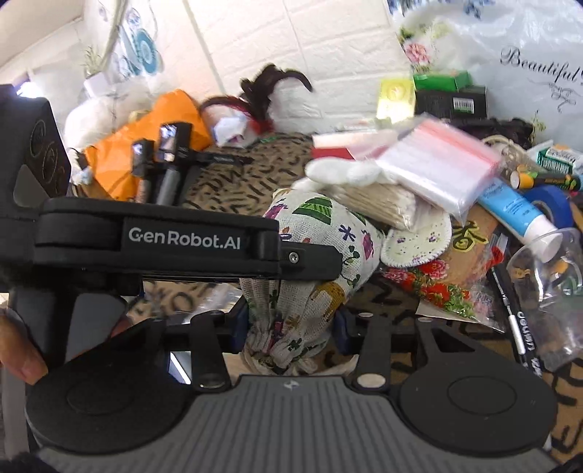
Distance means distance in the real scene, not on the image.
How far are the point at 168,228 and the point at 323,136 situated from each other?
0.33 metres

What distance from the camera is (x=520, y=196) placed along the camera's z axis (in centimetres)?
17.1

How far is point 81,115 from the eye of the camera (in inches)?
27.61

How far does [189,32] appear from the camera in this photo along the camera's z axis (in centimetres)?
59.4

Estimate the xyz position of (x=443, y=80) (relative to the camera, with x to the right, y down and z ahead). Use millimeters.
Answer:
(192, -203, 266)

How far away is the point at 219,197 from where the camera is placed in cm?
46.5

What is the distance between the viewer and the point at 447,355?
0.06m

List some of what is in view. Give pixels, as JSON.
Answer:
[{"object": "plastic cup", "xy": [547, 287]}, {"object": "pouch", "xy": [333, 233]}]

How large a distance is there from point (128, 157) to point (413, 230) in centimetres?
82.6

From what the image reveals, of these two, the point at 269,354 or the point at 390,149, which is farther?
the point at 390,149

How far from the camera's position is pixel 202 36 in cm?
58.1

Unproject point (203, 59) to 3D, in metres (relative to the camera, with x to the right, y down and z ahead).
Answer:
(-0.267, -0.532, 0.647)

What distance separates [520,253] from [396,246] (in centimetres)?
10.3

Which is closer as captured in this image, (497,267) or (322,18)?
(497,267)

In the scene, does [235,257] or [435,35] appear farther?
[435,35]

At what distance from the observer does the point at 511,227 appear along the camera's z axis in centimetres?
16.7

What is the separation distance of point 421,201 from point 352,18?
354mm

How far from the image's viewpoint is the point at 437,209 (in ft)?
0.67
